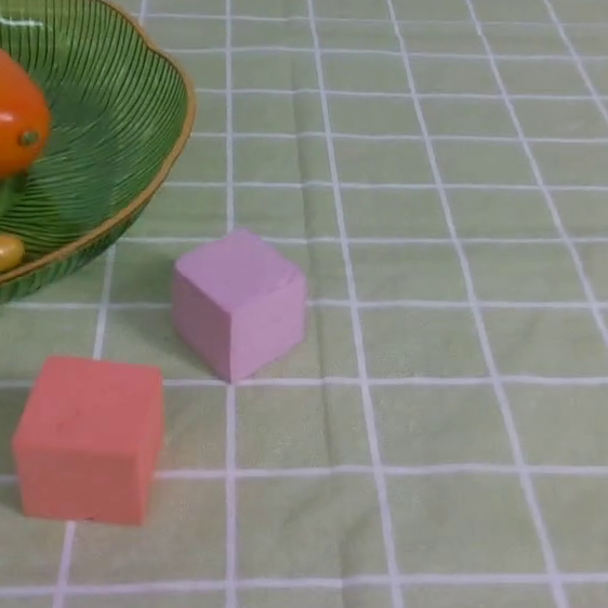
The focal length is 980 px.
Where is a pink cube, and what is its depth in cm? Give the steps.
Location: (238, 300)
Endpoints: (205, 243), (274, 359)
Span in the image = sqrt((274 - 205)**2 + (359 - 243)**2) = 135 px
True span ~ 5.0 cm
Distance = focal length * true span / span in the image = 980 * 5.0 / 135 = 36.3 cm
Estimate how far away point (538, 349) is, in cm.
38.0
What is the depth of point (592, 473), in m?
0.33
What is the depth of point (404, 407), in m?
0.35
